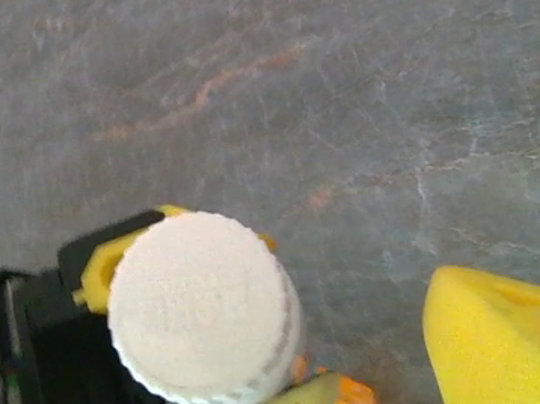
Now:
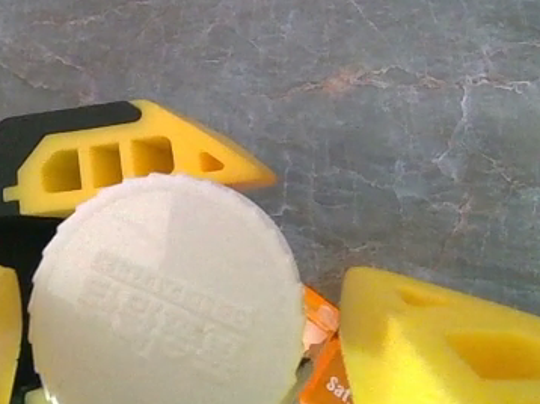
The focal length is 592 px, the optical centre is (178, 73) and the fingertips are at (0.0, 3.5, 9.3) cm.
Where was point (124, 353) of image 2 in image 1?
[177, 333]
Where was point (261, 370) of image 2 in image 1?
[265, 300]
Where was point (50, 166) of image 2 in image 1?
[105, 269]
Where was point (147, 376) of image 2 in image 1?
[195, 338]
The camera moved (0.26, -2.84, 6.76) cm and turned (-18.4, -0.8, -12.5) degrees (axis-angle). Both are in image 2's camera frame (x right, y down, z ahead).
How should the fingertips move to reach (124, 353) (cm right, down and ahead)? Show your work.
Match in image 1: (177, 333)
Lens distortion: small
With the camera's turn undone = (177, 333) rotated by (18.4, 0.8, 12.5) degrees = (153, 124)
Shift in y = 124 − 353 = -229 px
Pixels from centre = 124 − 73 = 51 px
Depth = (focal length × move down − pixels from centre × move ahead) / shift = (592 × (-2.84) − 51 × 6.76) / (-229) = (-1681.28 − 344.76) / (-229) = -2026.04 / (-229) = 8.8 cm
Right of the camera = (x − centre x) × depth / focal length = (124 − 178) × 8.8 / 592 = -0.8 cm
Down from the camera = (y − centre y) × depth / focal length = (353 − 73) × 8.8 / 592 = 4.2 cm
Offset = (right, down, depth) − fingertips = (-0.8, 4.2, 8.8) − (0.0, 3.5, 9.3) = (-0.8, 0.7, -0.5) cm
Would the fingertips close on that exact spot? yes
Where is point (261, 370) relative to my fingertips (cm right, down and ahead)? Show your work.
Match in image 1: (265, 300)
Lens distortion: small
With the camera's turn undone = (265, 300) rotated by (18.4, 0.8, 12.5) degrees = (239, 114)
Shift in y = 114 − 370 = -256 px
Pixels from centre = 114 − 73 = 41 px
Depth = (focal length × move down − pixels from centre × move ahead) / shift = (592 × (-2.84) − 41 × 6.76) / (-256) = (-1681.28 − 277.16) / (-256) = -1958.44 / (-256) = 7.7 cm
Right of the camera = (x − centre x) × depth / focal length = (261 − 178) × 7.7 / 592 = 1.1 cm
Down from the camera = (y − centre y) × depth / focal length = (370 − 73) × 7.7 / 592 = 3.9 cm
Offset = (right, down, depth) − fingertips = (1.1, 3.9, 7.7) − (0.0, 3.5, 9.3) = (1.1, 0.4, -1.6) cm
Would the fingertips close on that exact spot? yes
